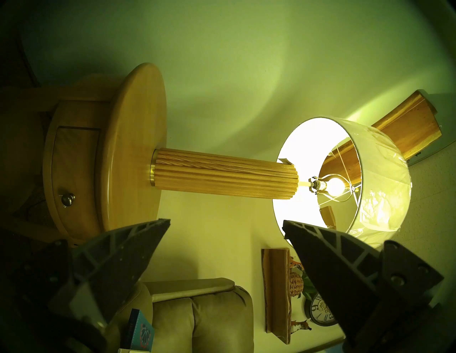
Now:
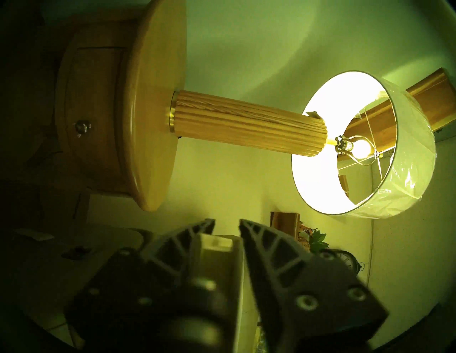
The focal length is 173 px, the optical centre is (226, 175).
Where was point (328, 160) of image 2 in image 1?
[308, 198]
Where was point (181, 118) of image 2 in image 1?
[160, 175]
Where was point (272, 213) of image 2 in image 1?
[263, 250]
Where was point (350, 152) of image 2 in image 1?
[324, 190]
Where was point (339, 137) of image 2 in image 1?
[312, 178]
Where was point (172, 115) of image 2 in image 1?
[152, 172]
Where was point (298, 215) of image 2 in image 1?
[287, 251]
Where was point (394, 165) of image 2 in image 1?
[362, 206]
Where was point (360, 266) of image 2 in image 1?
hidden
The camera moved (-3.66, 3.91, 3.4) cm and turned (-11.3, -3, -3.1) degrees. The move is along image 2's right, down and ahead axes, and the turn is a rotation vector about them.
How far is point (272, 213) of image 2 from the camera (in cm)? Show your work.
Same point in image 1: (263, 250)
Lens distortion: small
Corrected for the turn = (263, 250) rotated by (11.3, 3, 3.1) degrees = (267, 215)
Disparity in x = 267 - 272 = -5 px, too small to triangulate
Estimated depth ≈ 131.7 cm
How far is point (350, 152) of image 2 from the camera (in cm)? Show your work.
Same point in image 1: (324, 190)
Lens distortion: too large to triangulate
Estimated depth ≈ 54.8 cm
